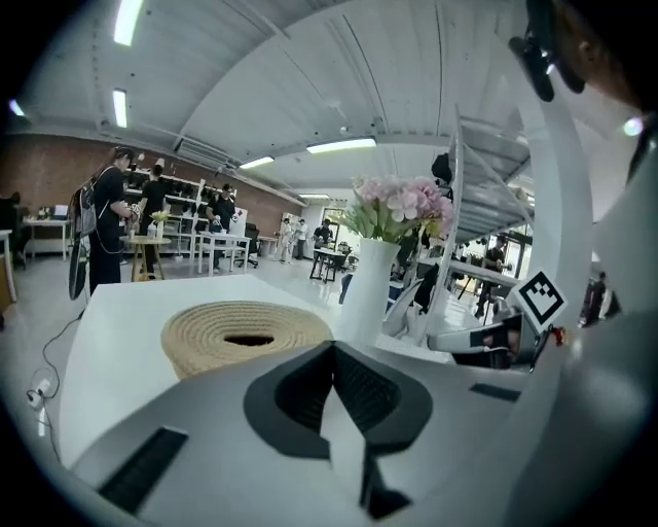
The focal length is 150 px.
**Question:** If I'm looking through this camera, how far away is the box located at (x=248, y=336)? (in metres)
**Answer:** 0.18m.

**Question:** How much depth separates pixel (x=424, y=157) from pixel (x=261, y=191)? (in metres)
**Answer:** 2.29m.

**Question:** Is the separation between pixel (x=261, y=143) and the camera under 6m? (Y/N)
**Answer:** Y.

**Question:** I need to know which of pixel (x=404, y=328) and pixel (x=353, y=124) is farther from the camera.
**Answer:** Pixel (x=353, y=124).

**Question:** How far apart, point to point, are pixel (x=424, y=157) and the box located at (x=248, y=336)? (in metres)
**Answer:** 3.45m.

**Question:** From the camera, how far is pixel (x=331, y=166)? (in metres)
**Answer:** 3.40m.

**Question:** Work out how far pixel (x=313, y=136) is from the camera's viewpoint. (in metres)
**Answer:** 2.40m.

